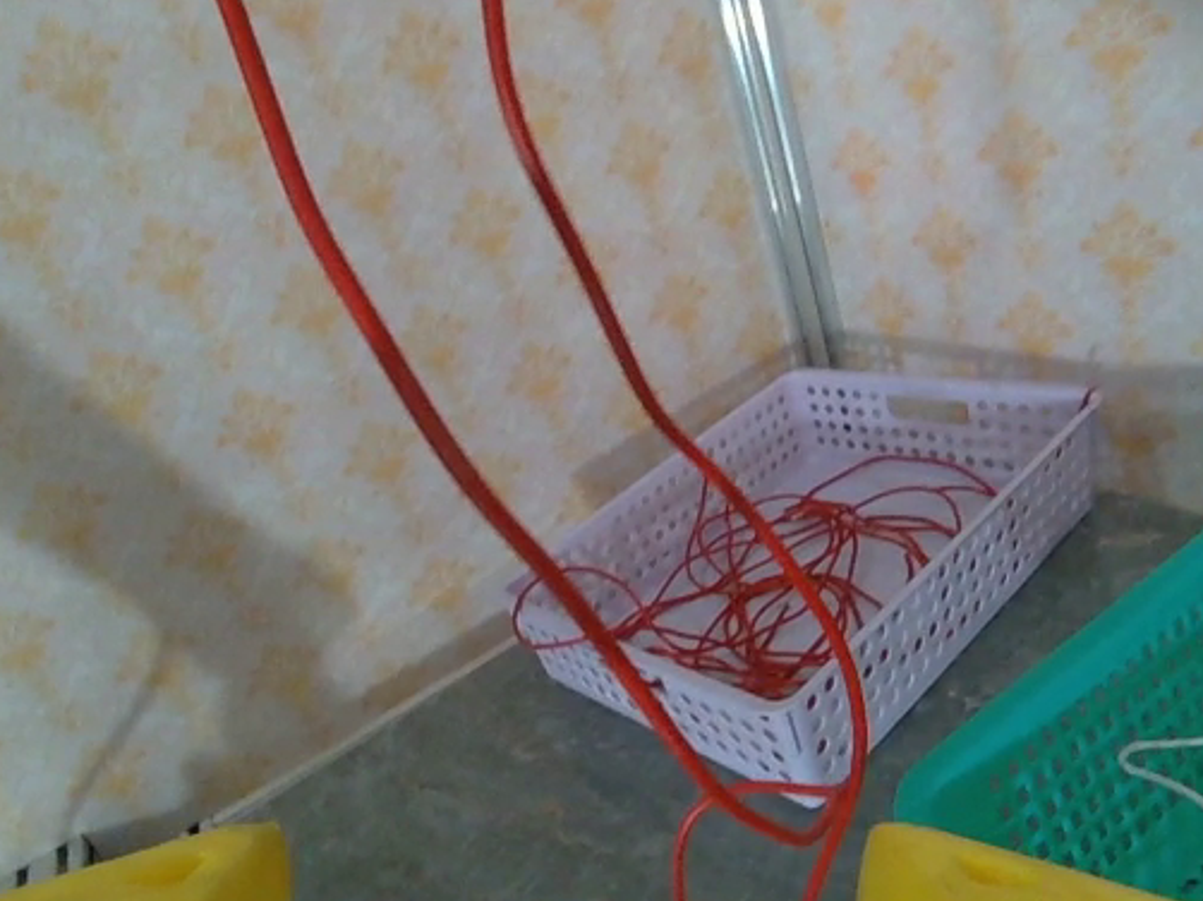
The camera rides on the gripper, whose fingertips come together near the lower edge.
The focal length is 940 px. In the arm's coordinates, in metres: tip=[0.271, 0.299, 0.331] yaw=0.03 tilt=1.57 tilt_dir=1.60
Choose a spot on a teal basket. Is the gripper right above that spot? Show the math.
Teal basket: pixel (1163, 669)
Where the gripper would land: below the picture
Error right in the picture ≈ 0.187 m
Error up in the picture ≈ 0.254 m
Picture right, in the arm's axes = (cos(yaw), sin(yaw)) = (cos(0.03), sin(0.03)) = (1.000, 0.030)
Picture up, in the arm's axes = (-sin(yaw), cos(yaw)) = (-0.030, 1.000)
Move = error right × picture right + error up × picture up = 0.187 × (1.000, 0.030) + 0.254 × (-0.030, 1.000) = (0.179, 0.260) m
Goal = tip + move = (0.271, 0.299) + (0.179, 0.260) = (0.450, 0.559) m
Length of the move = √(0.179² + 0.260²) = 0.316 m
Lined up (within 0.02 m)? 0.316 ≥ 0.02, so no
